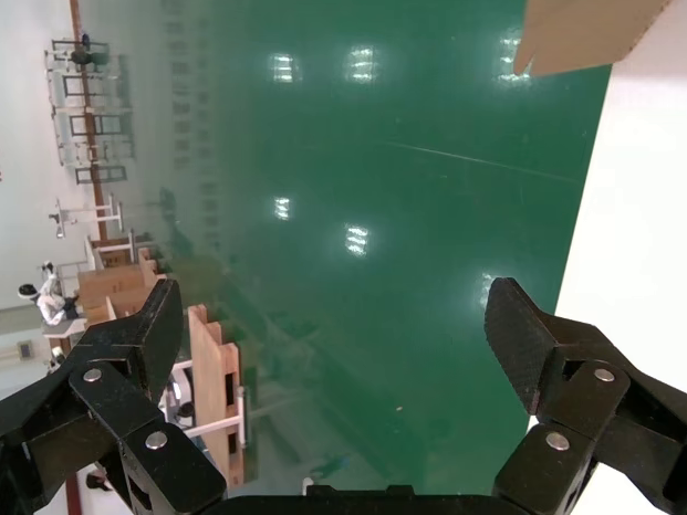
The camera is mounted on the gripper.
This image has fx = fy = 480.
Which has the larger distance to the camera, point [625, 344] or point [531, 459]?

point [625, 344]

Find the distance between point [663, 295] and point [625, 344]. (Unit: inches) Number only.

1.4

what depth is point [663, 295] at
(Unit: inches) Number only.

10.6

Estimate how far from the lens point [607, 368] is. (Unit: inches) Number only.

4.4

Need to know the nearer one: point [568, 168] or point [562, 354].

point [562, 354]

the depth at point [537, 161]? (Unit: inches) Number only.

13.2

